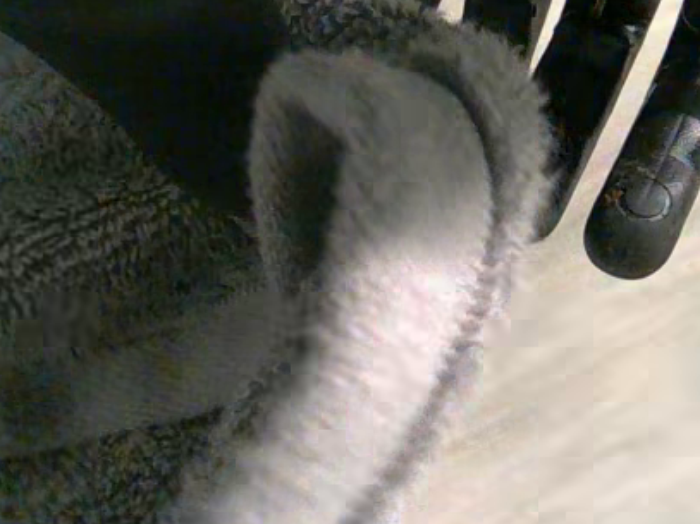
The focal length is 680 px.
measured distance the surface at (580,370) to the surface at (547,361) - 1 inch
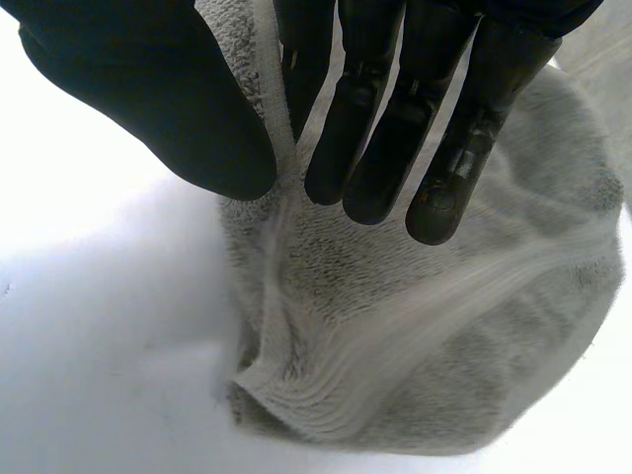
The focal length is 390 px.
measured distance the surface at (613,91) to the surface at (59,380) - 27 inches
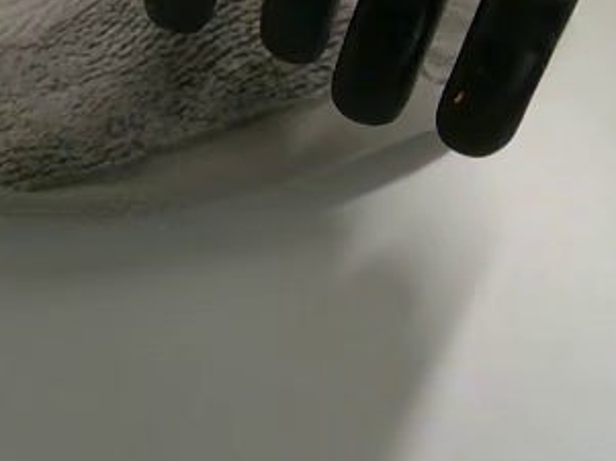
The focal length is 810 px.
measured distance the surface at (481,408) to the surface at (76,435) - 5 inches
